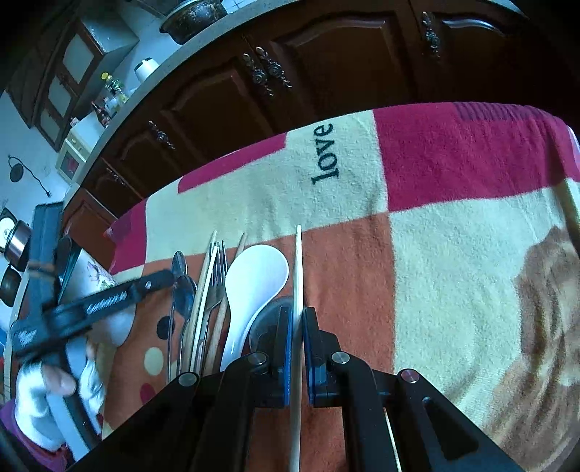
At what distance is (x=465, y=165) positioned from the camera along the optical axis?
12.4 cm

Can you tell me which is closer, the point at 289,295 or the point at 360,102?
the point at 289,295

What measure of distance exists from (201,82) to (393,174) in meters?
0.592

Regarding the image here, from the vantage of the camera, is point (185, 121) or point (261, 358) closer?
point (261, 358)

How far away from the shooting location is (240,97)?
0.475 meters

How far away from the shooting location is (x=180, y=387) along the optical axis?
2.36 inches

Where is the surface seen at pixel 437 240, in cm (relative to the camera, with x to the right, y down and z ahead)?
(10.0, -1.2, 13.0)

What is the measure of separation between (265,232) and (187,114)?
1.946 feet

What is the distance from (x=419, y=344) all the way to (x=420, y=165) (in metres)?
0.128

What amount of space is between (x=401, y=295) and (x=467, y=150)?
130 millimetres

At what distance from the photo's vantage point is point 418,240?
0.137 m

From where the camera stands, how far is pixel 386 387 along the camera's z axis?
0.219 ft

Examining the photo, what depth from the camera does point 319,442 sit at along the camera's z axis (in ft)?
0.324

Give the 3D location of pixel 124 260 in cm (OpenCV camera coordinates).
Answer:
(-32.4, 0.4, 34.4)

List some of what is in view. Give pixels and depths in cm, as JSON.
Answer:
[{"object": "pale chopstick", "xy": [297, 268], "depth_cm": 15.0}, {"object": "white ceramic spoon", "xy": [257, 279], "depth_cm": 17.6}, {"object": "fork", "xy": [217, 268], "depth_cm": 20.3}]

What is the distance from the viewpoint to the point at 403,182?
0.149m

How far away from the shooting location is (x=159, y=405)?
0.051 m

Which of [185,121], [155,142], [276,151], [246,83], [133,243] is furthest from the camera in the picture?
[155,142]
